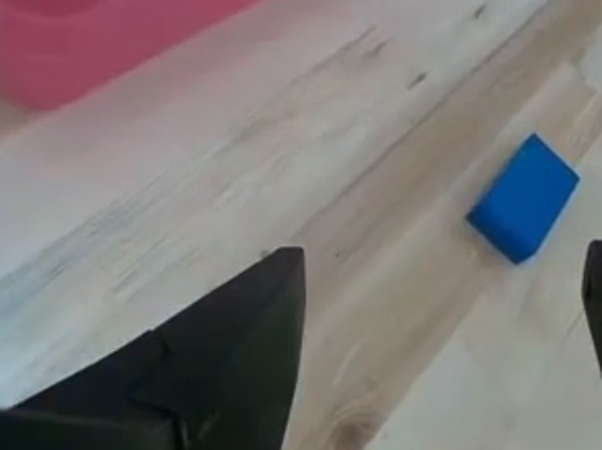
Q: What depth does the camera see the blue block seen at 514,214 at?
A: 0.318 meters
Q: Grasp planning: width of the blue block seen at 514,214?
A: 0.035 meters
